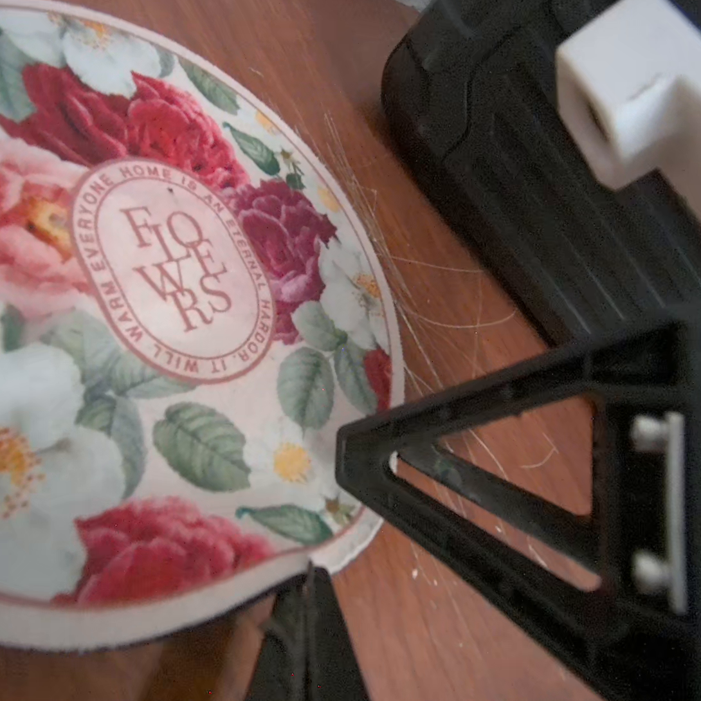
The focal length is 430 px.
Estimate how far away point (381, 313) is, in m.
0.17
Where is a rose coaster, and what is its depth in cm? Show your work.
Position in the image: (49, 337)
Endpoints: (50, 2), (50, 647)
Span in pixels = 647 − 2 = 645 px
Actual span ≈ 15.9 cm
Distance from the camera = focal length × actual span ÷ span in pixels = 430 × 15.9 ÷ 645 = 10.6 cm
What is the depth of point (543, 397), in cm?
9.2
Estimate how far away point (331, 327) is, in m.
0.15
